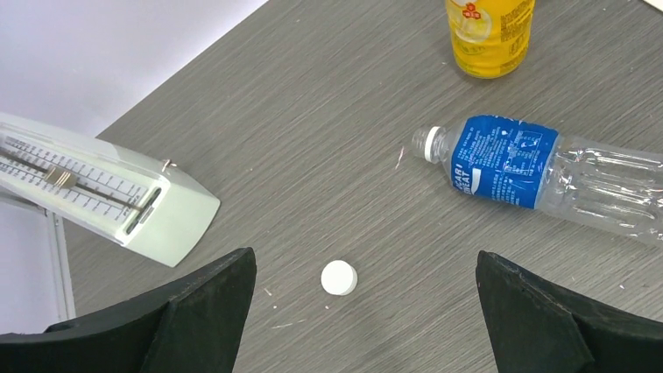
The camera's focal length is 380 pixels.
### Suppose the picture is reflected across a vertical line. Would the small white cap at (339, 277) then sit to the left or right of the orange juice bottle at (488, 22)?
right

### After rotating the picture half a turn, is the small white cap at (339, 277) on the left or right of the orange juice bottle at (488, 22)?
right

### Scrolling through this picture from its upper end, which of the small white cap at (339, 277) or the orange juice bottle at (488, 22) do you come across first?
the orange juice bottle

